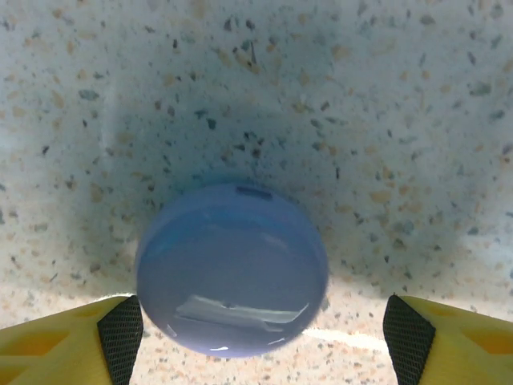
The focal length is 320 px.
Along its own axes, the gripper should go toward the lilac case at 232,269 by 1 cm to the left and 2 cm up.
